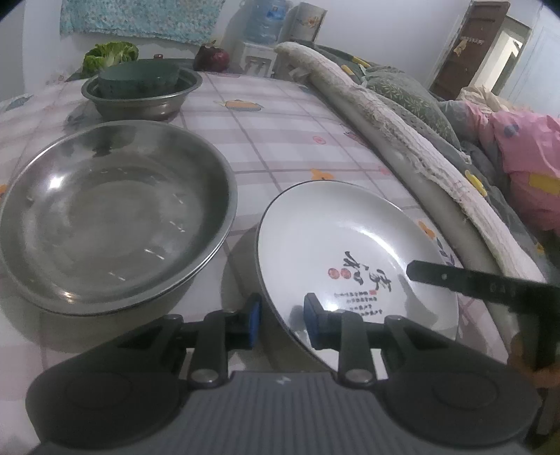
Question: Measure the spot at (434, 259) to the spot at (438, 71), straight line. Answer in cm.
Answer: Roughly 323.2 centimetres

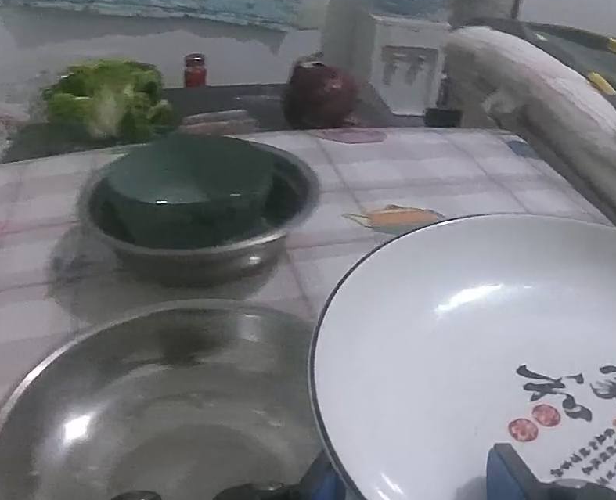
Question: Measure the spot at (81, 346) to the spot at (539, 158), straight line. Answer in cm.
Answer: Roughly 52.3 centimetres

